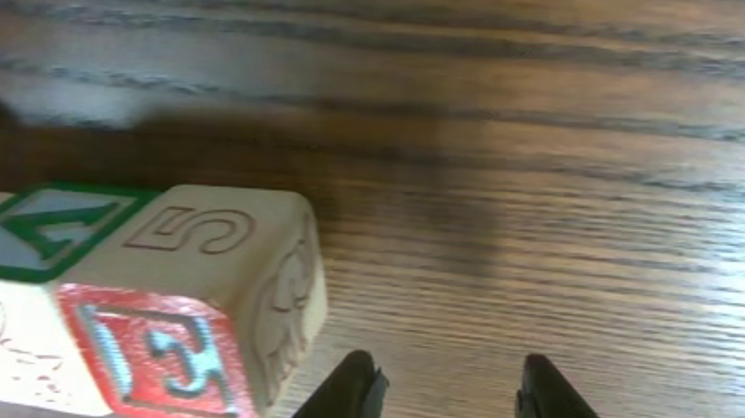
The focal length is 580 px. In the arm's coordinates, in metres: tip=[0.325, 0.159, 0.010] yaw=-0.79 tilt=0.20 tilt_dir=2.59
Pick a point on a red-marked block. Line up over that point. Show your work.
Red-marked block: at (155, 339)
Spot straight below the gripper: (463, 303)
Offset right in the image: about -0.043 m
Offset up in the image: about 0.010 m, ignoring height (the point only appears below the landing spot because of the viewpoint)
Image right, in the arm's axes = (cos(yaw), sin(yaw)) = (cos(-0.79), sin(-0.79)) = (0.704, -0.710)
Image up, in the arm's axes = (-sin(yaw), cos(yaw)) = (0.710, 0.704)
Move = offset right * image right + offset up * image up = -0.043 * (0.704, -0.710) + 0.010 * (0.710, 0.704) = (-0.023, 0.038) m
Target = tip + move = (0.325, 0.159) + (-0.023, 0.038) = (0.302, 0.197) m
Length of the move = sqrt((-0.023)^2 + 0.038^2) = 0.044 m
Lined up before the move (within 0.02 m)? 0.044 >= 0.02, so no
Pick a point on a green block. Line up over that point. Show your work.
Green block: at (27, 241)
Spot straight below the gripper: (463, 303)
Offset right in the image: about -0.072 m
Offset up in the image: about 0.018 m
Image right, in the arm's axes = (cos(yaw), sin(yaw)) = (cos(-0.79), sin(-0.79)) = (0.704, -0.710)
Image up, in the arm's axes = (-sin(yaw), cos(yaw)) = (0.710, 0.704)
Move = offset right * image right + offset up * image up = -0.072 * (0.704, -0.710) + 0.018 * (0.710, 0.704) = (-0.038, 0.064) m
Target = tip + move = (0.325, 0.159) + (-0.038, 0.064) = (0.287, 0.223) m
Length of the move = sqrt((-0.038)^2 + 0.064^2) = 0.074 m
Lined up before the move (within 0.02 m)? 0.074 >= 0.02, so no
